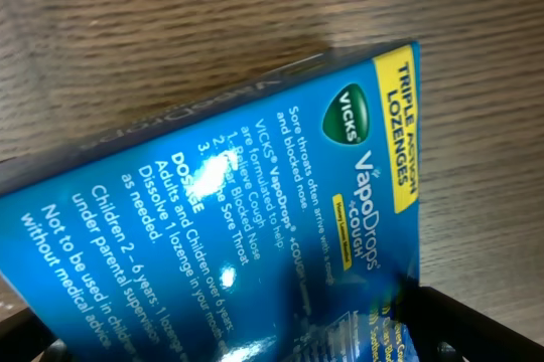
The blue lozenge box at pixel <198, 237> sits 40 millimetres from the gripper's fingertips.
